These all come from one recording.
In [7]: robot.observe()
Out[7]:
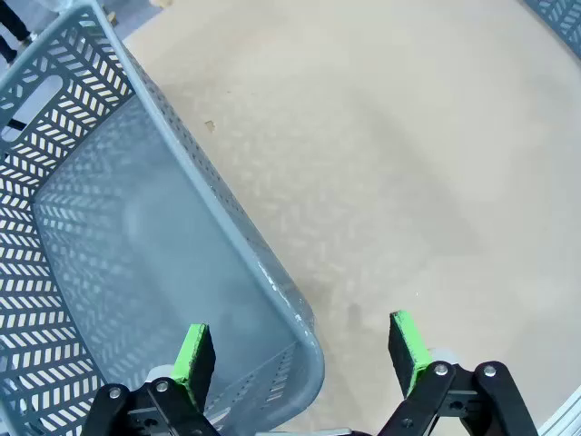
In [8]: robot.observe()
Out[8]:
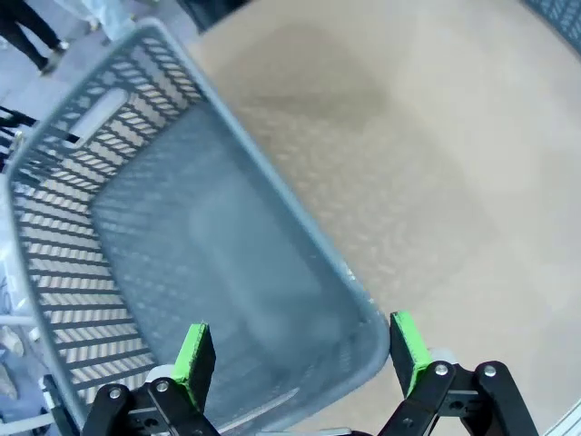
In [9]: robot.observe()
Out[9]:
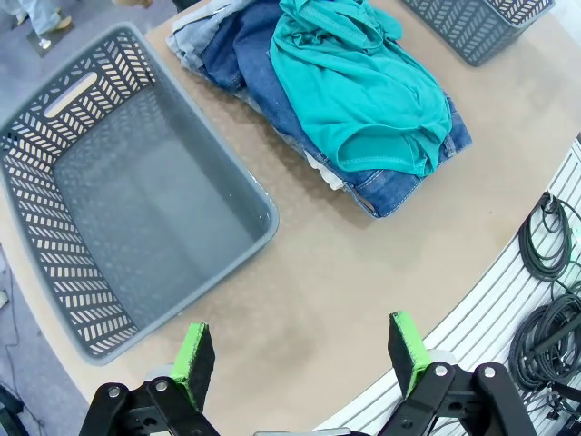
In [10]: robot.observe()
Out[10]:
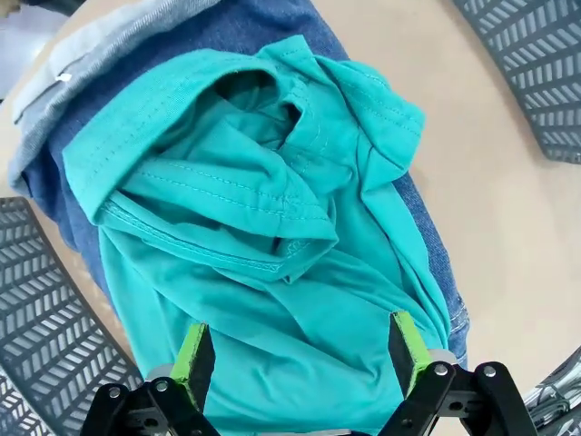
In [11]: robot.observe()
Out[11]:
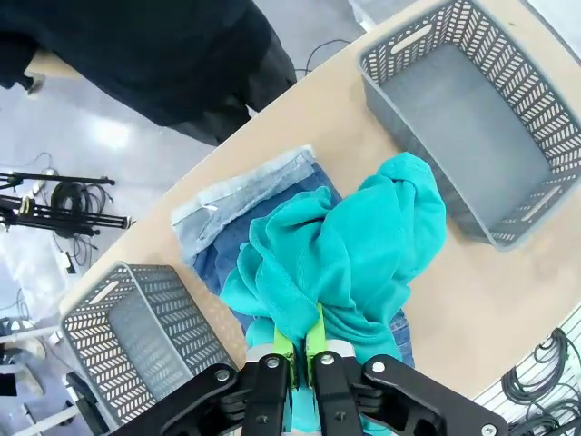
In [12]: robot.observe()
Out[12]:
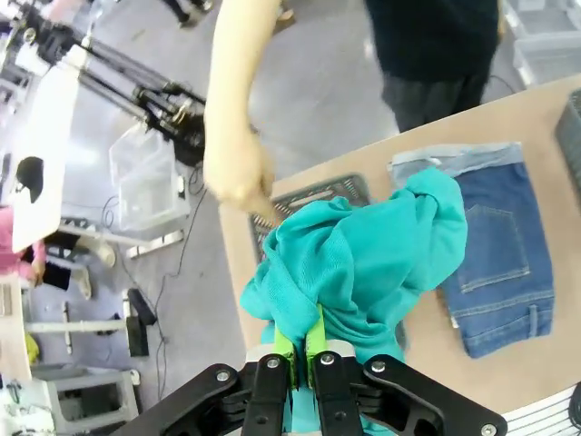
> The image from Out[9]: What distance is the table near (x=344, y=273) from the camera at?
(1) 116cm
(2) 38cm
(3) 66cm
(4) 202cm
(2)
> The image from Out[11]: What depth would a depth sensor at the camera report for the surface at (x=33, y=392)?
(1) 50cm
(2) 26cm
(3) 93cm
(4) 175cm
(4)
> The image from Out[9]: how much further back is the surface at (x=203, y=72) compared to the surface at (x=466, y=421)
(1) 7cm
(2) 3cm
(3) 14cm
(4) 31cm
(4)
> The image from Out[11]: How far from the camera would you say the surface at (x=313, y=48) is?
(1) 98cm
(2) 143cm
(2)
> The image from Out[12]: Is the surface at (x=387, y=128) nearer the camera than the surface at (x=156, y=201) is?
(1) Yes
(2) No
(1)
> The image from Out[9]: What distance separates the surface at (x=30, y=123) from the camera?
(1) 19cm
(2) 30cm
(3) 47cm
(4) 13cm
(2)
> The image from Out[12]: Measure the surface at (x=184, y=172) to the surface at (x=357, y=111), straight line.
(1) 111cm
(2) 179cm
(1)
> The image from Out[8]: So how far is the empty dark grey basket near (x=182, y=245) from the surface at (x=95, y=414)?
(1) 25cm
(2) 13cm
(1)
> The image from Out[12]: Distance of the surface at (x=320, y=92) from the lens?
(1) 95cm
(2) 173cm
(2)
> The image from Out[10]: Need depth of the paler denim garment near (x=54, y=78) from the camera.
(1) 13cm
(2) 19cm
(2)
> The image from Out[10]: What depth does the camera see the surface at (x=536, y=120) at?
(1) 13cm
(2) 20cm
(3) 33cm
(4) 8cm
(2)
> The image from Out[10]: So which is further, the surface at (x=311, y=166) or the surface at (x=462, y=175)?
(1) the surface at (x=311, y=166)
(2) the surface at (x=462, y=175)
(2)
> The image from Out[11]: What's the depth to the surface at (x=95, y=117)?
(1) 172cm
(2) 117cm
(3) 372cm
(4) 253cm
(1)
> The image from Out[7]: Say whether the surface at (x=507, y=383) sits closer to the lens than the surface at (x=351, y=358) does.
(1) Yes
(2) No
(1)
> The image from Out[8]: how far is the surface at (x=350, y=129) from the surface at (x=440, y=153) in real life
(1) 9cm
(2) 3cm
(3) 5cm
(1)
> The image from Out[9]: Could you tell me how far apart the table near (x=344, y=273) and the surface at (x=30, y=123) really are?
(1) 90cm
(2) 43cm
(2)
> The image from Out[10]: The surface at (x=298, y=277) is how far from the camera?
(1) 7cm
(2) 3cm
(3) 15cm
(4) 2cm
(3)
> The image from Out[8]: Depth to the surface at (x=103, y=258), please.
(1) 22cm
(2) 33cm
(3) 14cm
(2)
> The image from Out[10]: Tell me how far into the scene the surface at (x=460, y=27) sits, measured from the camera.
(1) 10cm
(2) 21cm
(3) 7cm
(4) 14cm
(2)
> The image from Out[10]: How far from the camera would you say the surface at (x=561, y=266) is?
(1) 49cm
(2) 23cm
(2)
